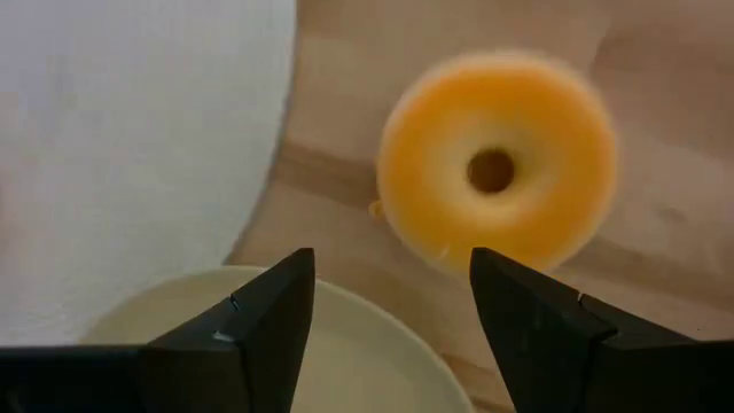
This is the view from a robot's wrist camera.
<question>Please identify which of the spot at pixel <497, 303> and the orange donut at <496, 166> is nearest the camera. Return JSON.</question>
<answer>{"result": "spot at pixel <497, 303>"}</answer>
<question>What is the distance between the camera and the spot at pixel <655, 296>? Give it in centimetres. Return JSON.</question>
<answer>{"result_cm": 14.9}</answer>
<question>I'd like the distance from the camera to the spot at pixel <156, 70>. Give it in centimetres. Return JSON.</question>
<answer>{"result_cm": 15.0}</answer>
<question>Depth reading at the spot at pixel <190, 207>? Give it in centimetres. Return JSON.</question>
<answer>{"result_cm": 16.1}</answer>
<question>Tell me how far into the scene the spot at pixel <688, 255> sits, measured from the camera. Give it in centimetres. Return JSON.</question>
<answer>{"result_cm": 14.4}</answer>
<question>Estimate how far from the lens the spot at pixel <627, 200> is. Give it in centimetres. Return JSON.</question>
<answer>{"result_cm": 14.2}</answer>
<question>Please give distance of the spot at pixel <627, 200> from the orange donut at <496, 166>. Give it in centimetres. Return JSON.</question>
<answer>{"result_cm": 5.3}</answer>
